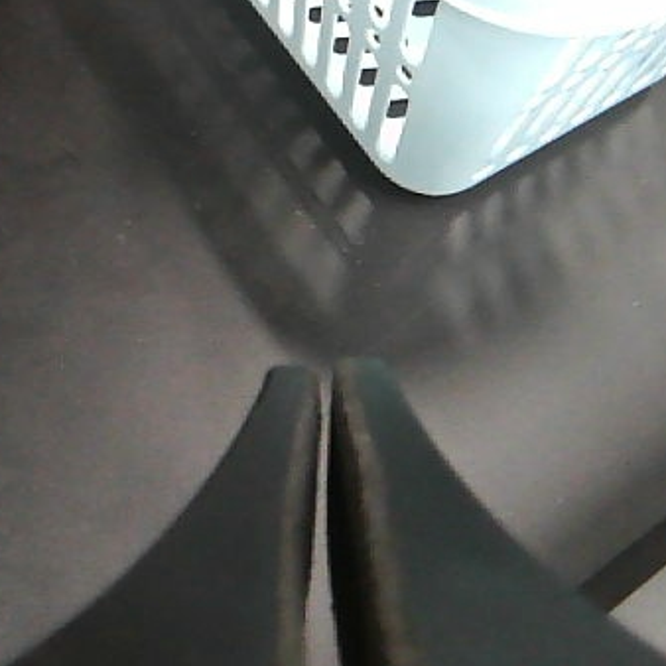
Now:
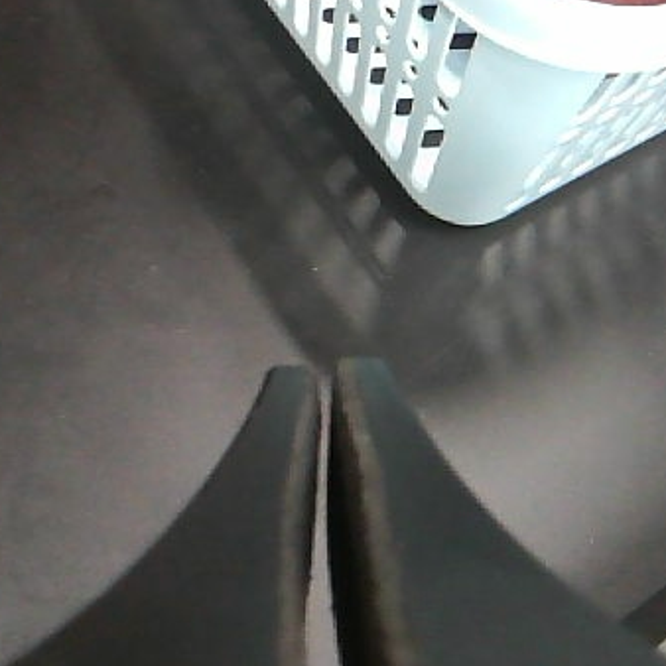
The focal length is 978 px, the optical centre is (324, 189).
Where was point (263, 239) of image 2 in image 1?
[230, 207]
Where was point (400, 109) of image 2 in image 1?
[365, 79]
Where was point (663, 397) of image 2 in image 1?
[628, 359]
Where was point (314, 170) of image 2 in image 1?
[278, 142]
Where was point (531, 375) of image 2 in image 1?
[498, 339]
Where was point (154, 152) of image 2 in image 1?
[120, 120]
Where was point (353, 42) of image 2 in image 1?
[316, 11]
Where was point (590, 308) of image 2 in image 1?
[557, 272]
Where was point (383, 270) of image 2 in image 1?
[349, 241]
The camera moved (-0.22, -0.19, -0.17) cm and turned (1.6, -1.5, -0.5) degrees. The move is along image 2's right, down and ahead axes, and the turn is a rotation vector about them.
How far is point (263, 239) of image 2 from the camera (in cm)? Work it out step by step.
Same point in image 1: (230, 207)
Lens distortion: small
Without the rotation = (230, 207) rotated by (-1.6, 1.5, 0.5) degrees = (255, 234)
Disparity in x = 255 - 263 = -8 px, too small to triangulate
Depth: about 35.7 cm
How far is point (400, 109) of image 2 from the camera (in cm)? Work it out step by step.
Same point in image 1: (365, 79)
Lens distortion: small
Without the rotation = (365, 79) rotated by (-1.6, 1.5, 0.5) degrees = (391, 107)
Disparity in x = 391 - 400 = -9 px, too small to triangulate
Depth: about 35.5 cm
